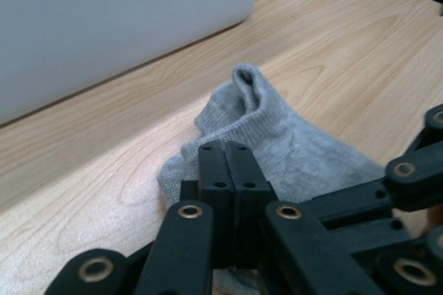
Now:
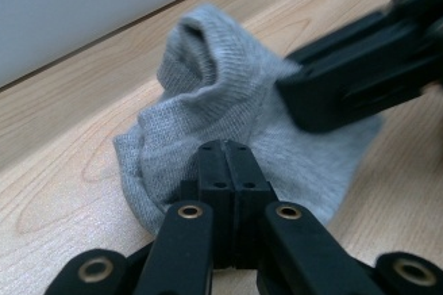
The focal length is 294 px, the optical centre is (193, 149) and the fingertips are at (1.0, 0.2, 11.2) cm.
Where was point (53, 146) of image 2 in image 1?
[90, 168]
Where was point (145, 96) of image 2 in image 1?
[176, 126]
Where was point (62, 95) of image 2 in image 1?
[98, 119]
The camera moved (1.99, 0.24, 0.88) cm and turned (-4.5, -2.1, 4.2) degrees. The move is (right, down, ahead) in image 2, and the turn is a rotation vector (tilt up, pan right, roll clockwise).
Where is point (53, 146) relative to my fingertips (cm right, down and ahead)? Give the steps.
Match in image 1: (90, 168)
Lens distortion: small
Corrected for the turn = (90, 168) rotated by (4.5, 2.1, -4.2) degrees = (103, 152)
Parallax in x = 103 − 53 = 50 px
Pixels from centre = 103 − 193 = -90 px
Depth = (focal length × move right − pixels from centre × move ahead) ÷ parallax = (294 × 1.99 − (-90) × 0.88) ÷ 50 = (585.06 − (-79.2)) ÷ 50 = 664.26 ÷ 50 = 13.3 cm
Right of the camera = (x − centre x) × depth ÷ focal length = (53 − 193) × 13.3 ÷ 294 = -6.3 cm
Down from the camera = (y − centre y) × depth ÷ focal length = (146 − 149) × 13.3 ÷ 294 = -0.1 cm
From the fingertips = (right, down, depth) − fingertips = (-6.3, -0.1, 13.3) − (1.0, 0.2, 11.2) = (-7.3, -0.3, 2.1) cm
Between the fingers? no
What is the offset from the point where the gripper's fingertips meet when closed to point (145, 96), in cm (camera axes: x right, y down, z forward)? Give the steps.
Match in image 1: (176, 126)
Lens distortion: small
Corrected for the turn = (176, 126) rotated by (4.5, 2.1, -4.2) degrees = (184, 104)
Parallax in x = 184 − 145 = 39 px
Pixels from centre = 184 − 193 = -9 px
Depth = (focal length × move right − pixels from centre × move ahead) ÷ parallax = (294 × 1.99 − (-9) × 0.88) ÷ 39 = (585.06 − (-7.92)) ÷ 39 = 592.98 ÷ 39 = 15.2 cm
Right of the camera = (x − centre x) × depth ÷ focal length = (145 − 193) × 15.2 ÷ 294 = -2.5 cm
Down from the camera = (y − centre y) × depth ÷ focal length = (96 − 149) × 15.2 ÷ 294 = -2.7 cm
From the fingertips = (right, down, depth) − fingertips = (-2.5, -2.7, 15.2) − (1.0, 0.2, 11.2) = (-3.5, -2.9, 4.0) cm
Between the fingers? no
